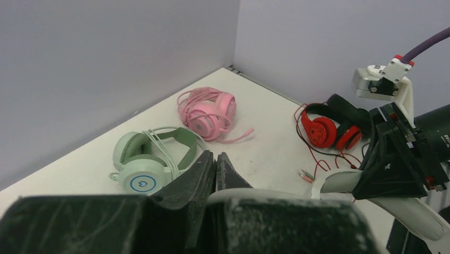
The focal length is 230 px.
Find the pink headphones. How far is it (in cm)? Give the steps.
Location: (207, 117)
Edges: (190, 128), (235, 102)
Size in pixels = √((235 − 190)² + (128 − 102)²) = 52 px
Real size ≈ 14.3 cm
Depth = focal length × real size ÷ size in pixels = 230 × 14.3 ÷ 52 = 63.2 cm
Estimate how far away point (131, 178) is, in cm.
46.3
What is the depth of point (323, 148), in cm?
65.2
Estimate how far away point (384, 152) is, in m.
0.27
